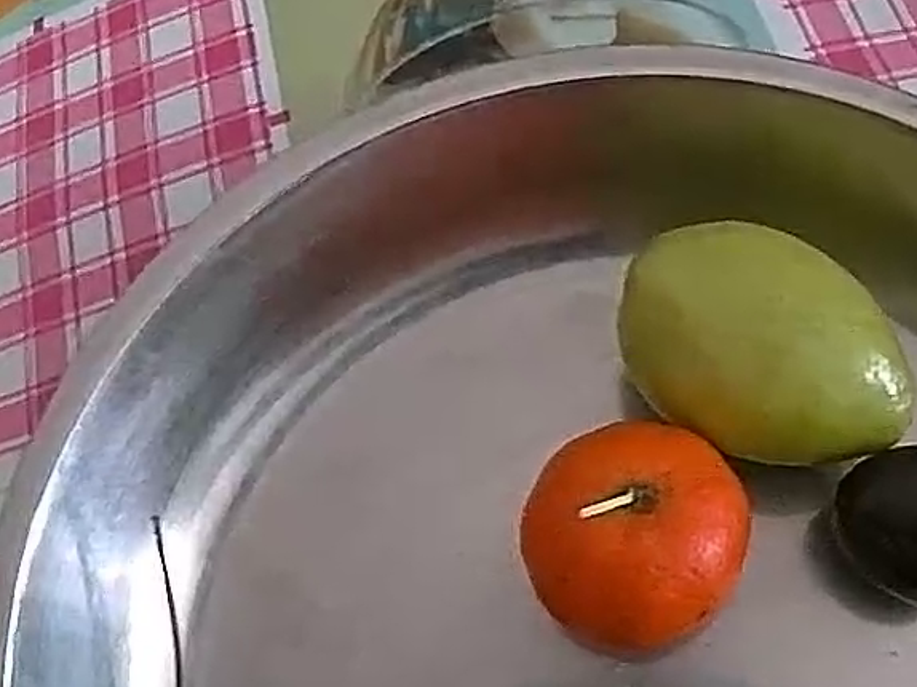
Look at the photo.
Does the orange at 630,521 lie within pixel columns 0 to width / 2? No
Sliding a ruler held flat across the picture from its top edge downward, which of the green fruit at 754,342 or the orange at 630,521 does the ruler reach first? The green fruit
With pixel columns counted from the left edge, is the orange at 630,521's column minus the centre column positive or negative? Positive
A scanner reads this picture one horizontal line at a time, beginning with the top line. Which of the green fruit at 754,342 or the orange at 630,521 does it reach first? The green fruit
